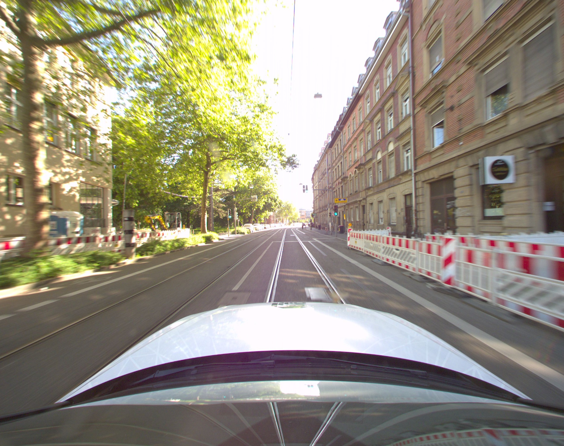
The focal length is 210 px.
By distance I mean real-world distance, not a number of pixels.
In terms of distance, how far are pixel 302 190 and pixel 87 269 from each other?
18708 mm

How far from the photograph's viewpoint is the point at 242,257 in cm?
957

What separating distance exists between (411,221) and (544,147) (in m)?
7.53

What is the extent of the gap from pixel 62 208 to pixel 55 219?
2.13 meters

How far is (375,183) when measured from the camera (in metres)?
18.1

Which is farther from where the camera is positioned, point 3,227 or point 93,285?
point 3,227

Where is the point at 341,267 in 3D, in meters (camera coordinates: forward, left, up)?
(7.20, -1.88, -1.53)

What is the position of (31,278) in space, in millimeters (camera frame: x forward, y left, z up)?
(5734, 6916, -1517)

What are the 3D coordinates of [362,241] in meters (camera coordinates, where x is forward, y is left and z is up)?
(10.37, -3.77, -0.95)

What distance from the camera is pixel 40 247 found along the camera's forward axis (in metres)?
6.33

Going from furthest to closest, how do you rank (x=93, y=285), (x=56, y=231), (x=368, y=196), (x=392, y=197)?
(x=368, y=196) > (x=392, y=197) > (x=56, y=231) > (x=93, y=285)

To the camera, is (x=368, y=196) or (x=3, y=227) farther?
(x=368, y=196)

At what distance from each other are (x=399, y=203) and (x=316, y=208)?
138ft

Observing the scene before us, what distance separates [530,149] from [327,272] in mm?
7583

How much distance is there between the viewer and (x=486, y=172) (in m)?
7.08

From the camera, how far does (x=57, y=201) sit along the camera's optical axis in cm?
1301

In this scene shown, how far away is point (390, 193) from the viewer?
1563 cm

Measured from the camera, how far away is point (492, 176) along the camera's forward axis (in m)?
7.06

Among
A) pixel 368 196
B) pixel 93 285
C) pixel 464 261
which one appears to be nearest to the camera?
pixel 464 261

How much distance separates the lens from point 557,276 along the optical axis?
278 cm

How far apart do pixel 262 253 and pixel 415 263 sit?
278 inches

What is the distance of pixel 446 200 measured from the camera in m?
10.7

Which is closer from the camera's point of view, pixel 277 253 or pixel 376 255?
pixel 376 255
